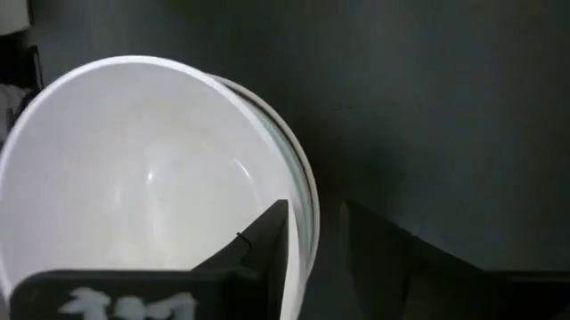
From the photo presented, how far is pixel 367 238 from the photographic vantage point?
0.254ft

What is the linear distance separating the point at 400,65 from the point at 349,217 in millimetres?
153

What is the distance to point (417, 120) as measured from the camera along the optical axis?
20.0cm

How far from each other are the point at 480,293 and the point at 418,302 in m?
0.018

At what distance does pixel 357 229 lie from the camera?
0.084m

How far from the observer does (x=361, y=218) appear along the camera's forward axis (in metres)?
0.085

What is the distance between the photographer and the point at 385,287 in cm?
6.8

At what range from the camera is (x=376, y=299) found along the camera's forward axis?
0.239 ft

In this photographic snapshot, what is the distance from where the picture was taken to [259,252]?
6.4 centimetres

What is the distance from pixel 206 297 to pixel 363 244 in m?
0.056

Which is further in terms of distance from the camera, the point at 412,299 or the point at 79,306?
the point at 412,299

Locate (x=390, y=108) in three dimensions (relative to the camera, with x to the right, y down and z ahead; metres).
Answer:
(0.077, -0.037, 0.205)

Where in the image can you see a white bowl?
(134,169)

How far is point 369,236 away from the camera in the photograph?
77mm

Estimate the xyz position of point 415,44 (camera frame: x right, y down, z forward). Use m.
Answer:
(0.091, -0.081, 0.197)

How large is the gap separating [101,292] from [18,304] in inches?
0.42

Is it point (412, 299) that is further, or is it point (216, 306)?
point (412, 299)
